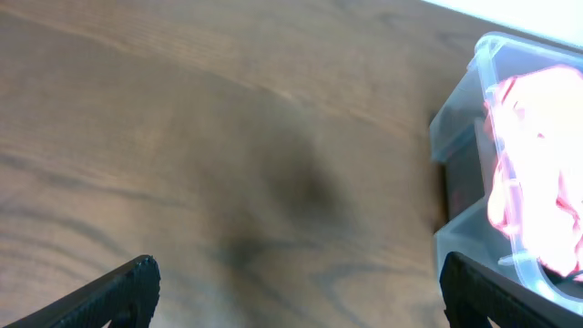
distance from fingertips to the pink garment seen at (x=537, y=164): 0.257 m.
distance from fingertips to the container seen at (x=455, y=137): 0.312 m.
